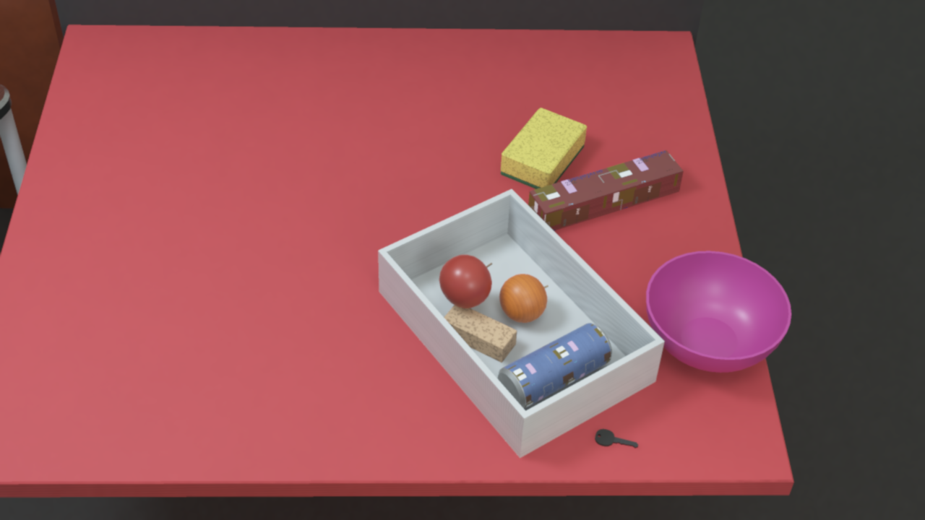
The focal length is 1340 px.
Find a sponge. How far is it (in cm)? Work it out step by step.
Pixel: (543, 149)
Edge pixels: (519, 131), (567, 168)
Apparent size = sqrt((567 - 519)^2 + (168 - 131)^2) = 61 px
Physical size ≈ 8.3 cm
Distance = focal length * physical size / apparent size = 1340 * 8.3 / 61 = 182.3 cm
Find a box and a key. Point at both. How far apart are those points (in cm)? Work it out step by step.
Box: pixel (606, 190), depth ≈ 175.8 cm
Key: pixel (611, 439), depth ≈ 152.9 cm
Offset across the image ≈ 29.7 cm
Depth offset = 175.8 - 152.9 = 22.9 cm
Total distance = sqrt(offset across the image^2 + depth offset^2) = sqrt(29.7^2 + 22.9^2) = 37.5 cm
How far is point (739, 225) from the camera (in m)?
2.682
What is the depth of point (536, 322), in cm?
164.7
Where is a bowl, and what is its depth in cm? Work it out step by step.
Pixel: (717, 310)
Edge pixels: (647, 312), (790, 312)
Apparent size = 790 - 647 = 143 px
Physical size ≈ 17.0 cm
Distance = focal length * physical size / apparent size = 1340 * 17.0 / 143 = 159.3 cm
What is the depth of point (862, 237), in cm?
266.9
